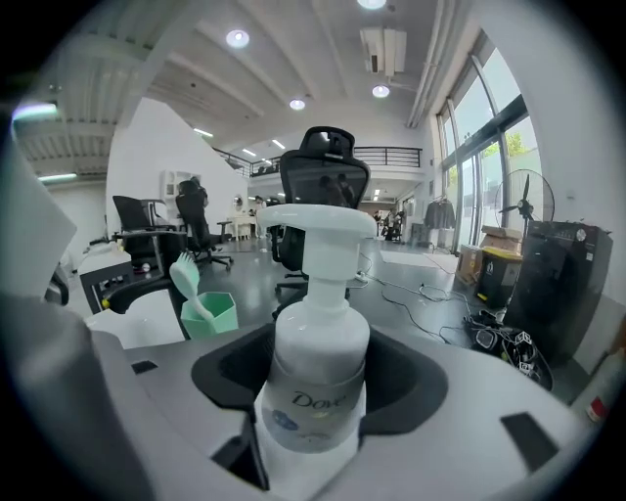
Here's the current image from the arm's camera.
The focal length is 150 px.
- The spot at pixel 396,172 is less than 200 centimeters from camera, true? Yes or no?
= no
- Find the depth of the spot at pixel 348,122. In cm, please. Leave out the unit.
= 469.1
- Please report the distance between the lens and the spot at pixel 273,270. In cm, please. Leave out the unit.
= 202.1
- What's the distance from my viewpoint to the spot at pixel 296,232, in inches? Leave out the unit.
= 35.2
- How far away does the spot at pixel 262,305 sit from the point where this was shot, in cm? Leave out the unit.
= 116.7
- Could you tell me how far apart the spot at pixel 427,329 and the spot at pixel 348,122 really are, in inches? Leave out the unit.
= 270.8
